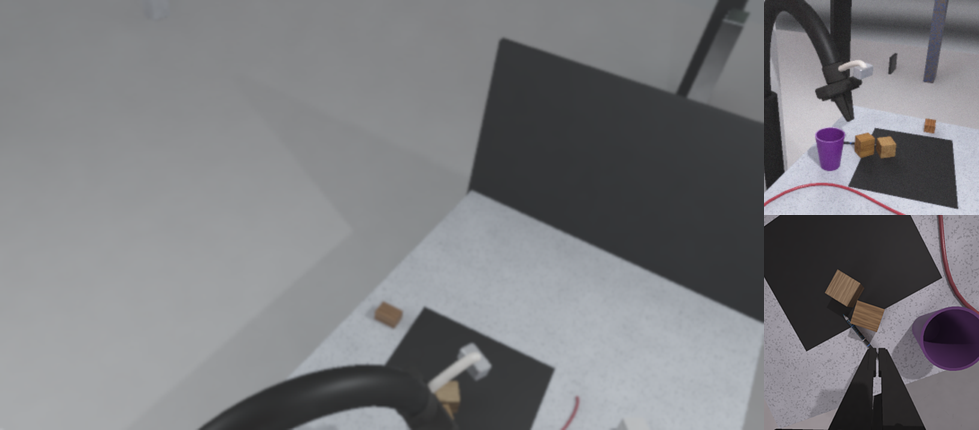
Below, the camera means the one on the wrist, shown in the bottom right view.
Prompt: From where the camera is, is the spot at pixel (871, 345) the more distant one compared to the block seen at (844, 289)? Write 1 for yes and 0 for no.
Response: 1

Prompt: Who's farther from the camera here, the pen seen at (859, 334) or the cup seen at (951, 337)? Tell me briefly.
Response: The pen.

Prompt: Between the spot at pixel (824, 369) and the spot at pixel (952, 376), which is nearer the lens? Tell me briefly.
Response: The nearer one is the spot at pixel (824, 369).

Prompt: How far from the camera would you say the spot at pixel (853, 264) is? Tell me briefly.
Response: Estimated at 21 cm.

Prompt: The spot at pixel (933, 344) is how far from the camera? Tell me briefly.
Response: About 19 cm from the camera.

